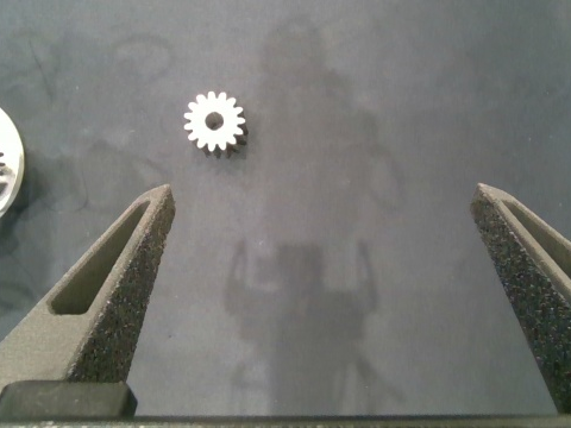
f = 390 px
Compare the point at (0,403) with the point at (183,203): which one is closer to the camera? The point at (0,403)
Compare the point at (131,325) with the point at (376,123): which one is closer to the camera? The point at (131,325)
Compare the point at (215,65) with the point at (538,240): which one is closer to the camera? The point at (538,240)
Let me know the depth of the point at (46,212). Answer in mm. Approx. 342 millimeters
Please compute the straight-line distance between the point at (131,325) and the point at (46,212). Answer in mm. Approx. 307 millimeters
